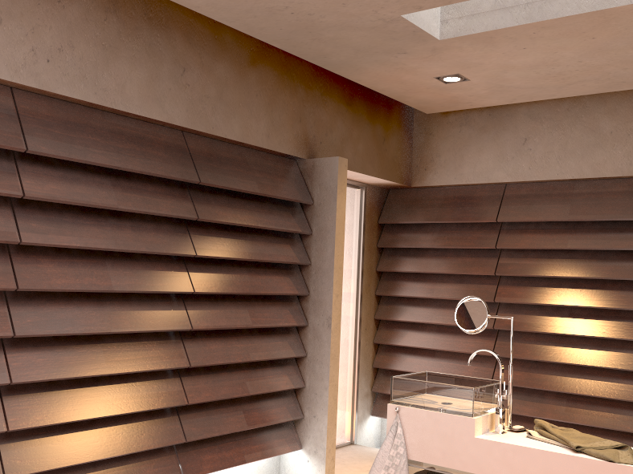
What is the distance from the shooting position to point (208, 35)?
383 cm

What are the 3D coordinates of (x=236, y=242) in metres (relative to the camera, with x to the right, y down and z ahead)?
(-0.45, 0.03, 3.96)

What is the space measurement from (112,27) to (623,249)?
3.35m

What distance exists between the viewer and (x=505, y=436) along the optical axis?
120 inches

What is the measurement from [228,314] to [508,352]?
2147 millimetres

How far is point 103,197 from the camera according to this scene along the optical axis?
10.5 ft

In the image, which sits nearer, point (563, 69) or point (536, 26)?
point (536, 26)

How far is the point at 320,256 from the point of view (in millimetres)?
4404

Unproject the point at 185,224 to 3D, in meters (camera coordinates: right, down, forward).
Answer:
(-0.69, -0.07, 3.71)

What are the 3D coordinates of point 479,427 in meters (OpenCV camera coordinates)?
(0.70, 0.82, 3.06)

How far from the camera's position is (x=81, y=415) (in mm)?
3101

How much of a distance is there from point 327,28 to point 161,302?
5.28ft

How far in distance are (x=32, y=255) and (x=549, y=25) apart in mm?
2593

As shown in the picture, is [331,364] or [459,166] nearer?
[331,364]

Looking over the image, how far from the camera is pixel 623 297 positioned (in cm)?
459

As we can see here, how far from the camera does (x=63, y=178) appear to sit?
3087 millimetres

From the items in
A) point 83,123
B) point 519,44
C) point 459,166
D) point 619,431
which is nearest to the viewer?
point 83,123

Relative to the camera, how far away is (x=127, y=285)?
3.31 metres

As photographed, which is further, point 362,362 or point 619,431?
point 362,362

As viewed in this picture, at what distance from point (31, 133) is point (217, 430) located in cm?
181

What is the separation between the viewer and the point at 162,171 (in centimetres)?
348

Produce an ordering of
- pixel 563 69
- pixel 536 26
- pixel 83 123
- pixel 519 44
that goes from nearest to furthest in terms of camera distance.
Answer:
pixel 83 123
pixel 536 26
pixel 519 44
pixel 563 69

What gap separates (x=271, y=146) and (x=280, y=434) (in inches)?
68.2
